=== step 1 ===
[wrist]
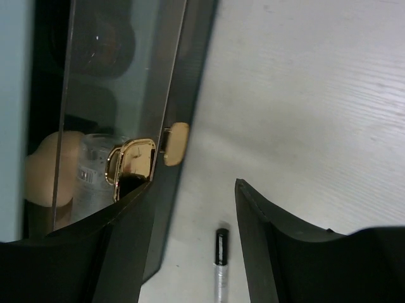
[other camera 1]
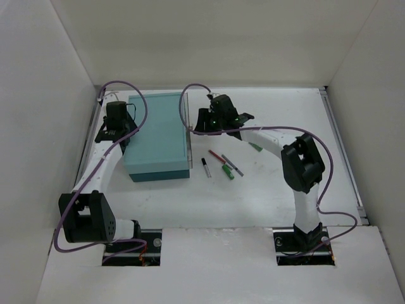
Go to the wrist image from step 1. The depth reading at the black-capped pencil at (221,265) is 25.8cm.
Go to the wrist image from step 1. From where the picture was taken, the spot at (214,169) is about 25.1cm away.
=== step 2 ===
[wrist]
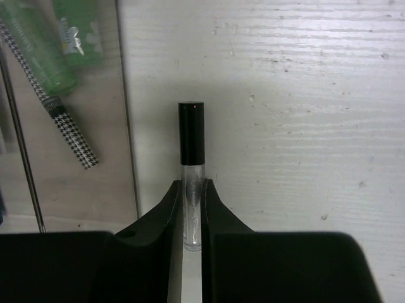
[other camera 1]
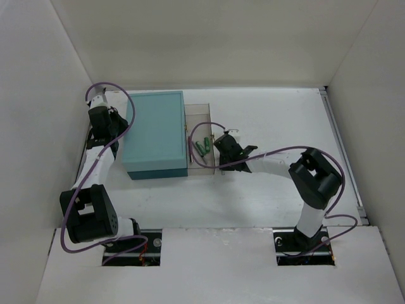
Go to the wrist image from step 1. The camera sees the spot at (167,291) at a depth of 30.0cm.
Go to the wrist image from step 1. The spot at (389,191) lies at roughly 18.4cm from the camera.
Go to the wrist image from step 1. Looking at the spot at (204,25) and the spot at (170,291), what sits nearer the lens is the spot at (204,25).
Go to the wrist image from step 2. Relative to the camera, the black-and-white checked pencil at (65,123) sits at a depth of 14.6cm.
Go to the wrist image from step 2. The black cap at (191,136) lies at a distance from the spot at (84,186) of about 8.9cm.
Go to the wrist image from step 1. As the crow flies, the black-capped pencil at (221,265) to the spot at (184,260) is 4.7cm.
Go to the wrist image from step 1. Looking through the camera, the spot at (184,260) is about 28.2cm away.
